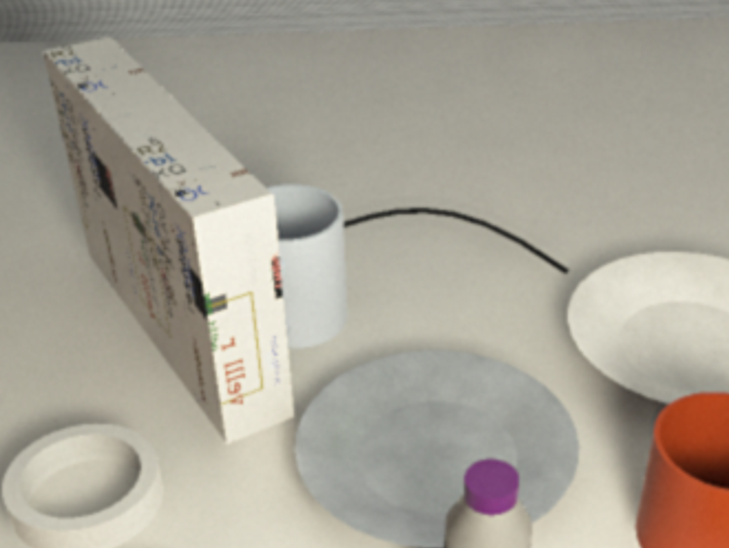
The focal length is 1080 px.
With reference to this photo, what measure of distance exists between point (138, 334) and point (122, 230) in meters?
0.093

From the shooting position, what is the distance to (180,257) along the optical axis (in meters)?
0.719

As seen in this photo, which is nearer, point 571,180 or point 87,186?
point 87,186

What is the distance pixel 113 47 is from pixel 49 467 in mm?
326

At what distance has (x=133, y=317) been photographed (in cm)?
89.9

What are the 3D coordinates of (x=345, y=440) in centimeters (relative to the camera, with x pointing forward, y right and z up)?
(76.1, -1.3, -11.7)

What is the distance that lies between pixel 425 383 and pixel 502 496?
0.249m

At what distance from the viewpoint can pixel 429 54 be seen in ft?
4.297

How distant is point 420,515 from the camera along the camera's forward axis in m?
0.703

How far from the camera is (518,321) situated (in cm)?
88.2

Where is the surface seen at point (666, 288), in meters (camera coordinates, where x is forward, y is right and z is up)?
(0.900, 0.255, -0.011)

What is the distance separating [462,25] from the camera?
1.375 meters

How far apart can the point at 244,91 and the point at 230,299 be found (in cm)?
56.6

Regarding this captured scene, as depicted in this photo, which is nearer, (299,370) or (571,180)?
(299,370)

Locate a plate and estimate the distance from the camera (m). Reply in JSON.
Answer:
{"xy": [696, 328], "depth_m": 0.862}

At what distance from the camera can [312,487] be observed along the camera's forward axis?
711mm

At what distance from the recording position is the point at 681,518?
63.0cm

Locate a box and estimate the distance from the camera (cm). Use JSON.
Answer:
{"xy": [177, 235], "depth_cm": 70.7}
